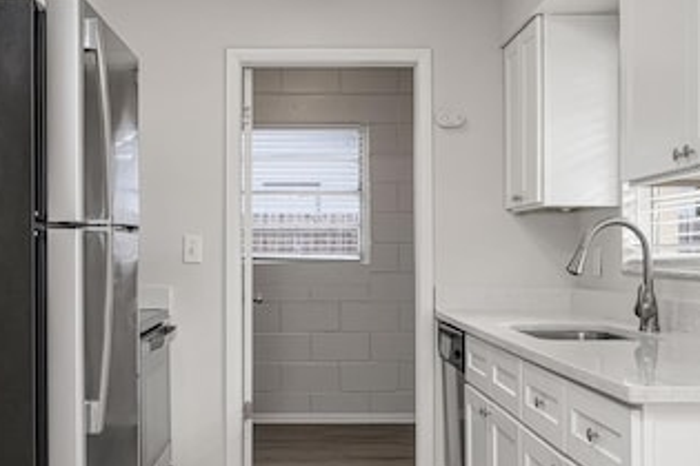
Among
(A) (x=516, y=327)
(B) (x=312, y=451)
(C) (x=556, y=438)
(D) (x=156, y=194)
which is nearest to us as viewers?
(C) (x=556, y=438)

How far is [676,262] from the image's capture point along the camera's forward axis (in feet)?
9.50

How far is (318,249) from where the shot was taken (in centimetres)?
562

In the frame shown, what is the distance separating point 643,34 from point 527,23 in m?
1.24

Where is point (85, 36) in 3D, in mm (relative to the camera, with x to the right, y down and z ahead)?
(-554, -411, 1715)

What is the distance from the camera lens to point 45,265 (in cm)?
167

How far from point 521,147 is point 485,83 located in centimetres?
48

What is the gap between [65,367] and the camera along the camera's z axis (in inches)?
65.9

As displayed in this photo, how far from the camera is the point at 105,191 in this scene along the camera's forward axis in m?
1.91

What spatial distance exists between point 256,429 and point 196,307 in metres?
1.82

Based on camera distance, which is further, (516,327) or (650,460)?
(516,327)

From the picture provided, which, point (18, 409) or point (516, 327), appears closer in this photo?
point (18, 409)

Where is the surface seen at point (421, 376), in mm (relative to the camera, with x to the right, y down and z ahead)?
(325, 664, 3870)

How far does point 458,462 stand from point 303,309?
7.67 ft

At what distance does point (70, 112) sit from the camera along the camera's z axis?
167 cm

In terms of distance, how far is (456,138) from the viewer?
12.8 feet

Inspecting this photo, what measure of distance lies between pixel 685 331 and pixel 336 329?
3.18 meters

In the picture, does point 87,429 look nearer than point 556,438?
Yes

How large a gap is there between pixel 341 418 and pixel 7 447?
4.09 meters

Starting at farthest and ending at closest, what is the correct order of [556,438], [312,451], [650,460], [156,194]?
1. [312,451]
2. [156,194]
3. [556,438]
4. [650,460]

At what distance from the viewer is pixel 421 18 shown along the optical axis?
154 inches

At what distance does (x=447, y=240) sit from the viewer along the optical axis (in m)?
3.88

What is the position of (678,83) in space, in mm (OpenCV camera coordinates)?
(801, -367, 2083)
